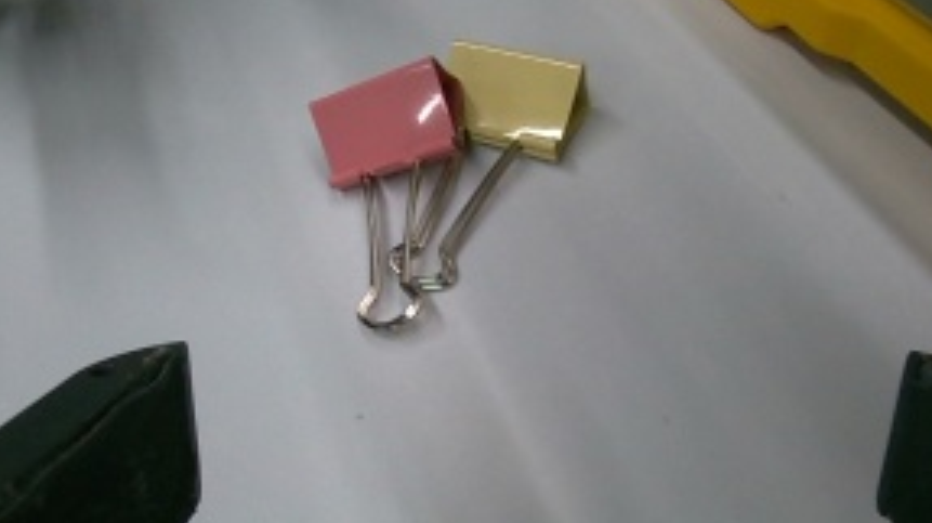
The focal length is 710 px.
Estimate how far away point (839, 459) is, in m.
0.153
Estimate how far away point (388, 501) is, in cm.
16.7
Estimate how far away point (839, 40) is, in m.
0.191
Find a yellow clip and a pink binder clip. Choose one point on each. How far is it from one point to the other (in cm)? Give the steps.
Yellow clip: at (521, 89), depth ≈ 20.0 cm
Pink binder clip: at (388, 125), depth ≈ 20.0 cm
Gap across the image ≈ 3.9 cm
Depth gap = 20.0 - 20.0 = 0.0 cm
Total distance = √(gap across the image² + depth gap²) = √(3.9² + 0.0²) = 3.9 cm
